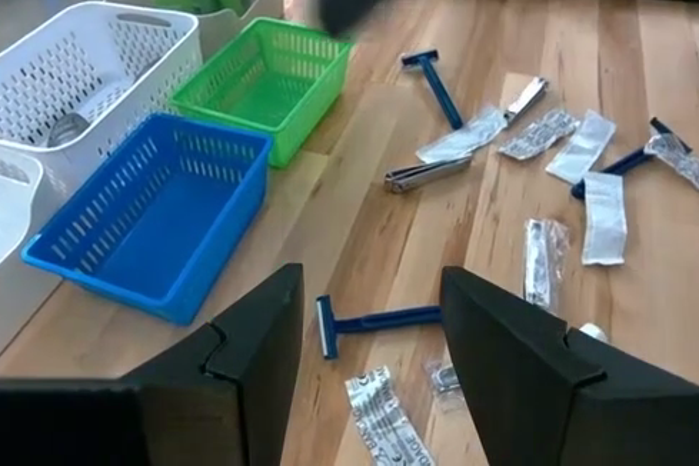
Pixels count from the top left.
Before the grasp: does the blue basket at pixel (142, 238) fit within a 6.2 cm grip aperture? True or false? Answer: false
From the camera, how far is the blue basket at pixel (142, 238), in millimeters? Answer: roughly 362 mm
